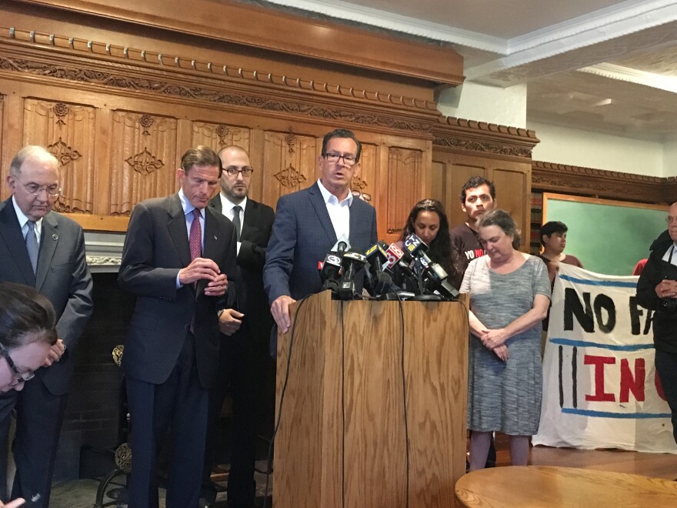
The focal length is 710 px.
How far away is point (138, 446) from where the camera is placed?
2871 millimetres

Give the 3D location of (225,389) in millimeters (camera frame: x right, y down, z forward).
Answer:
(-551, 664, 3477)

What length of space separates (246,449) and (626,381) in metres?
3.05

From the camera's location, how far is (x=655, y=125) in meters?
8.19

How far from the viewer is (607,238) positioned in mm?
8156

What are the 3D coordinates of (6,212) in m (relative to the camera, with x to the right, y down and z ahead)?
(-1.31, -0.16, 2.79)

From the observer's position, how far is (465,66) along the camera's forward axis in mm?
5684

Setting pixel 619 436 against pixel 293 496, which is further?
pixel 619 436

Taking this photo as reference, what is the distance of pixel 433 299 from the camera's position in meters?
2.31

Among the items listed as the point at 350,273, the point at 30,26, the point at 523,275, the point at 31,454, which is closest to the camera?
the point at 350,273

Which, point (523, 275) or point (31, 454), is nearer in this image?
point (31, 454)

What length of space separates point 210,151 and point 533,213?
546cm

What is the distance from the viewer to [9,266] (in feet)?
9.04

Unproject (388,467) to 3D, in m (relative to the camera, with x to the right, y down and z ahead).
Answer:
(0.16, 0.66, 2.21)

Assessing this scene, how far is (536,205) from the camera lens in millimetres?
7824

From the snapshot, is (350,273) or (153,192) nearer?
(350,273)

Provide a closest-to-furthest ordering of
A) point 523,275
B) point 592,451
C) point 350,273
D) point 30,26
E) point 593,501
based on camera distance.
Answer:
point 593,501 → point 350,273 → point 523,275 → point 30,26 → point 592,451

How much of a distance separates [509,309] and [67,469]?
9.20 ft

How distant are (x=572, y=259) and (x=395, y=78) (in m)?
2.24

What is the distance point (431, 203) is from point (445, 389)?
5.74 ft

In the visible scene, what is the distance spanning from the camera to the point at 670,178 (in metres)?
8.80

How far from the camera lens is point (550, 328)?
5.11 meters

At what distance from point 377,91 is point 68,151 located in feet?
7.28
